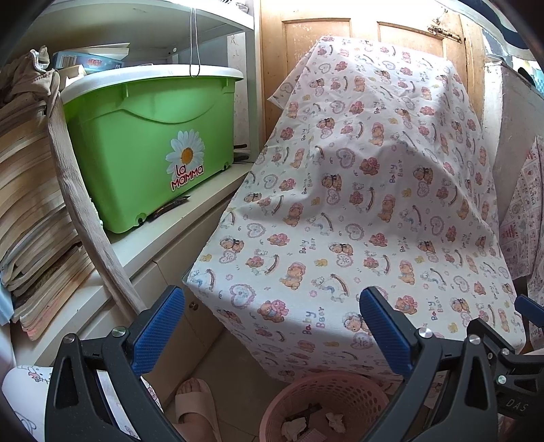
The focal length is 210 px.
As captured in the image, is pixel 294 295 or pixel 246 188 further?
pixel 246 188

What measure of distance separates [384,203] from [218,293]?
0.289 m

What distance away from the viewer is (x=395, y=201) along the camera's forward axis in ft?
0.994

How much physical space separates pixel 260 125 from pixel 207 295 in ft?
1.520

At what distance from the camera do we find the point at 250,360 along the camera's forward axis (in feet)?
1.712

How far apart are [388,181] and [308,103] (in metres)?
0.247

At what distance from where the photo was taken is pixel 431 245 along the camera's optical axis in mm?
290

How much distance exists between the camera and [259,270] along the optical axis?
272 millimetres

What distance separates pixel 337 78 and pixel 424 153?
0.245 metres

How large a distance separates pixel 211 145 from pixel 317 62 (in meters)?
0.329

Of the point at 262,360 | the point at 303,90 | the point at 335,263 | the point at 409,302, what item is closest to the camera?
the point at 409,302

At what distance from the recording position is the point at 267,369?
37.6 cm

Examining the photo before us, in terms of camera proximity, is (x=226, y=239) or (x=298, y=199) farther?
(x=298, y=199)

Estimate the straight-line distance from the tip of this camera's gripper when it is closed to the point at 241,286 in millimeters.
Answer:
128

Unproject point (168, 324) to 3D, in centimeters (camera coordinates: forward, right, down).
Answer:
(8.4, -4.9, 4.7)

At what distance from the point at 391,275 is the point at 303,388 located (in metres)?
0.277

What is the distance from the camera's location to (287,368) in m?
0.364

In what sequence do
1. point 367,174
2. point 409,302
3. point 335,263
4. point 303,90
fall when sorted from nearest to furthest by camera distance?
point 409,302 < point 335,263 < point 367,174 < point 303,90

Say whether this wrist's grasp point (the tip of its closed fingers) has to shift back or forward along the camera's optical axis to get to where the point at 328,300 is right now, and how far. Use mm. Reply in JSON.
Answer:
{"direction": "forward", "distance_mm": 96}

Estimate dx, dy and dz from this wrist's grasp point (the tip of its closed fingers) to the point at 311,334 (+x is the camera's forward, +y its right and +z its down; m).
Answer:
(0.070, 0.044, 0.081)

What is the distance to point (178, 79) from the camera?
27.4 cm

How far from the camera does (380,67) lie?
0.319 meters

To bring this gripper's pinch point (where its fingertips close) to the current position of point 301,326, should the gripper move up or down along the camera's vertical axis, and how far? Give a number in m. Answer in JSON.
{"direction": "down", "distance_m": 0.071}

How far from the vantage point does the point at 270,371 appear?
1.244 feet

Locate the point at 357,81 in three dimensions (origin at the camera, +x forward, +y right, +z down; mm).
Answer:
(316, 173, -291)

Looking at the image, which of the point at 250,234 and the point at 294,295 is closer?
the point at 294,295

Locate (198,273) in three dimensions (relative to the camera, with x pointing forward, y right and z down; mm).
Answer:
(266, -97, 63)
